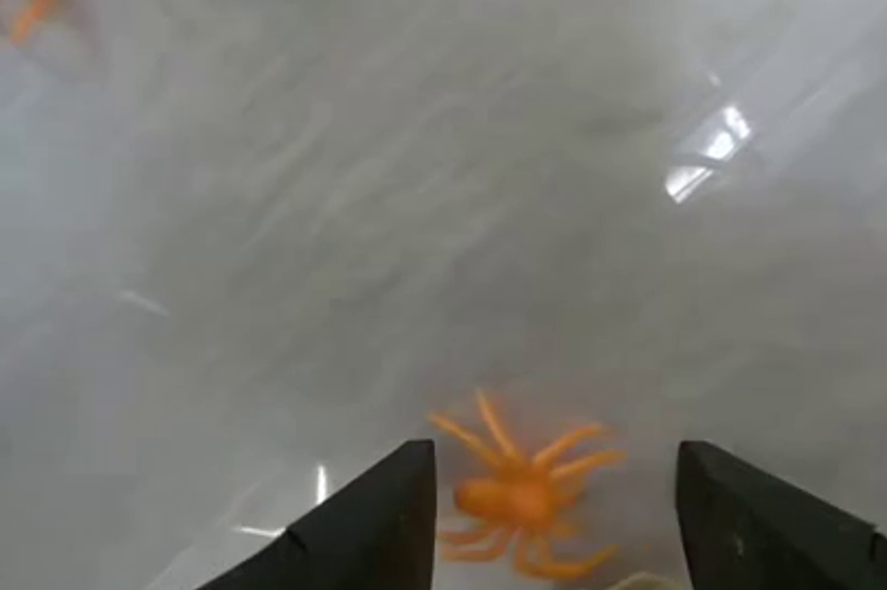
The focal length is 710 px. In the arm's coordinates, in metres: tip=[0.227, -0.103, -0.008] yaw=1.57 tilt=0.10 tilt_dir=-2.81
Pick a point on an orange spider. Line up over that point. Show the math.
Orange spider: at (521, 485)
Going straight down, the gripper lands at: (558, 462)
Gap right in the image ~ -0.006 m
Gap up in the image ~ -0.004 m
Image right, in the arm's axes = (cos(yaw), sin(yaw)) = (cos(1.57), sin(1.57)) = (0.001, 1.000)
Image up, in the arm's axes = (-sin(yaw), cos(yaw)) = (-1.000, 0.001)
Move = gap right * image right + gap up * image up = -0.006 * (0.001, 1.000) + (-0.004) * (-1.000, 0.001) = (0.004, -0.006) m
New position = tip + move = (0.227, -0.103) + (0.004, -0.006) = (0.231, -0.109) m
Distance to move = sqrt(0.004**2 + (-0.006)**2) = 0.007 m
Lined up before the move (within 0.02 m)? 0.007 < 0.02, so yes
